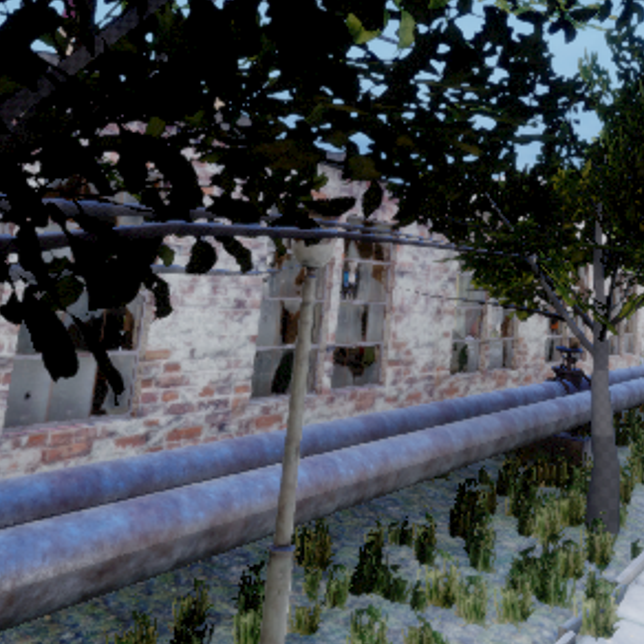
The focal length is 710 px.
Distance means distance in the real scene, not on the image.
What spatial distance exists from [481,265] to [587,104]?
3.02 meters

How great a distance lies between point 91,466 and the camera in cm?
685

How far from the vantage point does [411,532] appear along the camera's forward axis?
919cm

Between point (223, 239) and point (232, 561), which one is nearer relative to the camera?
point (223, 239)

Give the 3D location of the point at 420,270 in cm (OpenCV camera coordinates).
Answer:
(209, -114, 1478)

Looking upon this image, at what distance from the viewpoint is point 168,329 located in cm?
993

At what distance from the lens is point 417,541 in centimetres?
876

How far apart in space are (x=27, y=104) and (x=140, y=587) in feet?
21.2

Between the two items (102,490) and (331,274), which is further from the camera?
(331,274)

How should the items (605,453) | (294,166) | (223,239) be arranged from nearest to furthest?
(294,166) < (223,239) < (605,453)

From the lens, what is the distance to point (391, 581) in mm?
8218

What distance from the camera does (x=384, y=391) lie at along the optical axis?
14212 millimetres

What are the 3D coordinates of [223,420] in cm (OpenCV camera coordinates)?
(-136, 130, 1096)

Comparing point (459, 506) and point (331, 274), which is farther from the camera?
point (331, 274)

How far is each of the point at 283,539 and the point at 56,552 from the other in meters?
1.49

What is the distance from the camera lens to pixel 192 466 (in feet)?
24.6

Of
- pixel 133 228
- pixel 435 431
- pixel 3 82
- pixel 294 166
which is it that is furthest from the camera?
pixel 435 431

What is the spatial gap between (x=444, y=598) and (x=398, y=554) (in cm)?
134

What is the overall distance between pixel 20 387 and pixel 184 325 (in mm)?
7294

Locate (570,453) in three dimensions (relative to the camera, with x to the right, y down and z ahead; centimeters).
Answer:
(470, 236, 1367)

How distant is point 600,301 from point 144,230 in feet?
31.1

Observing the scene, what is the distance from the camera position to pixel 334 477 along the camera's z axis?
24.8ft

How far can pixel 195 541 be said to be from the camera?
6149mm
